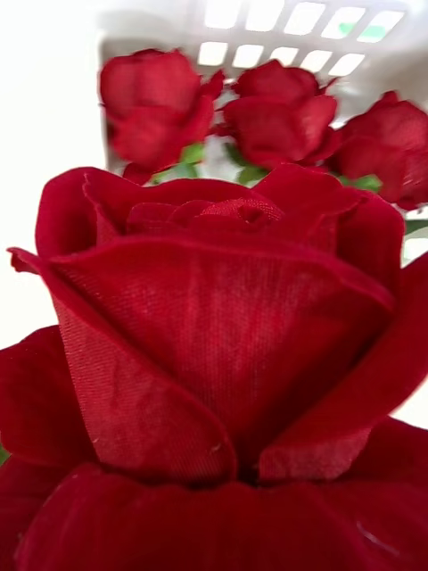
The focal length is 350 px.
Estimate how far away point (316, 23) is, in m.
0.20
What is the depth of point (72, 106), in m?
0.26
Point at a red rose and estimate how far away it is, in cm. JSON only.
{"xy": [394, 141], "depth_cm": 21.6}
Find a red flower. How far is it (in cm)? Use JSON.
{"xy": [267, 131], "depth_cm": 20.7}
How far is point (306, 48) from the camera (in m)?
0.22
